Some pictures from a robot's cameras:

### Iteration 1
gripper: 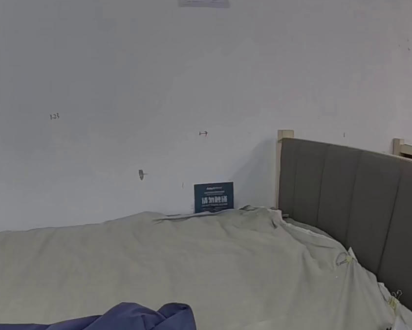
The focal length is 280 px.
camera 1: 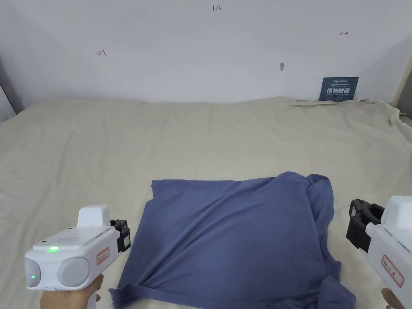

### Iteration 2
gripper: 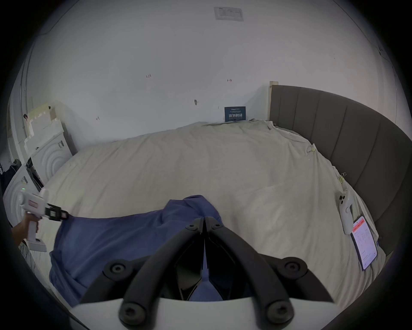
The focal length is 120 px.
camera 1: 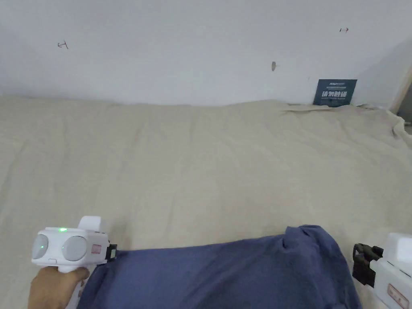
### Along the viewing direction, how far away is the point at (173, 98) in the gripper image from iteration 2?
Approximately 0.837 meters.

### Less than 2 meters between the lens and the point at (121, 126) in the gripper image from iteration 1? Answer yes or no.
Yes.

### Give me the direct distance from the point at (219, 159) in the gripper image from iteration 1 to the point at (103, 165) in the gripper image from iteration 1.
Approximately 0.497 meters.

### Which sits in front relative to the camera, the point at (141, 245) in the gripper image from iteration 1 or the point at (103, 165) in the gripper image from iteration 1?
The point at (141, 245) in the gripper image from iteration 1.

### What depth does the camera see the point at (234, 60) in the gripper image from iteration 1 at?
Approximately 1.183 meters.

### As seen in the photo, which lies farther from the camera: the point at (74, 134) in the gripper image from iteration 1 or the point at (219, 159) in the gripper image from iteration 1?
The point at (219, 159) in the gripper image from iteration 1.

